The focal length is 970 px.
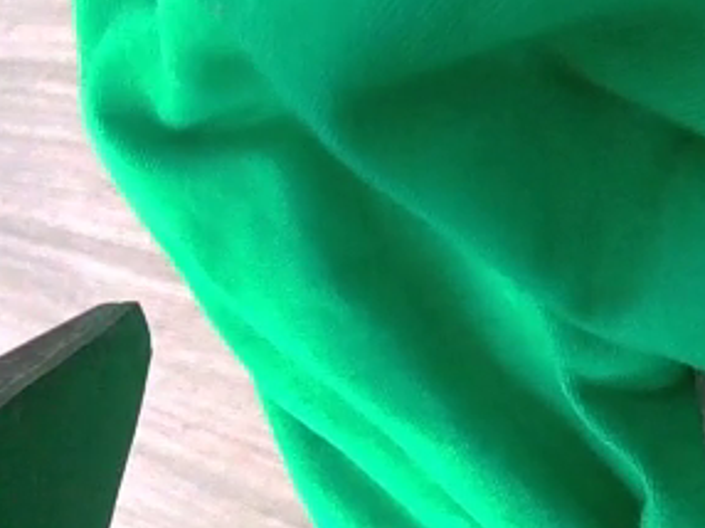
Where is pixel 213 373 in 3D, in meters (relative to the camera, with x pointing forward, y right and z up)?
(0.244, -0.034, -0.027)

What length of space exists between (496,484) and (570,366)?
0.026 m

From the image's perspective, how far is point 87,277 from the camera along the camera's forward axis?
0.264m

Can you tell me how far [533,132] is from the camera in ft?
0.375

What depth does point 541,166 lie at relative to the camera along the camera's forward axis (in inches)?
4.58

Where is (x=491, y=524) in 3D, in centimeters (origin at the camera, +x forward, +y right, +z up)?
(15.9, 2.3, -4.3)

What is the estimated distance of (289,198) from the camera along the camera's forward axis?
14.7 centimetres

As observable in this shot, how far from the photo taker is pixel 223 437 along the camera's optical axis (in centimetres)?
25.3

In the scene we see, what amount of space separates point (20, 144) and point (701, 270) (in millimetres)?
199

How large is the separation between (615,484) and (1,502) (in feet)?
0.290

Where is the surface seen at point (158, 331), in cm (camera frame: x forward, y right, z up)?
(25.2, -4.9, -1.7)

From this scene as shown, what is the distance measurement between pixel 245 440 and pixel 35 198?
87 mm

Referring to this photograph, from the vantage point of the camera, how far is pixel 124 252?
24.7 cm

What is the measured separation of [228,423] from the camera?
24.9 centimetres

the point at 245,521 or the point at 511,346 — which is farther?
the point at 245,521

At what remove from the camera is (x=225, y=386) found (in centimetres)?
24.3

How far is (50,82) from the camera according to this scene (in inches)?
9.39

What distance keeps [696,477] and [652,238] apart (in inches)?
1.68
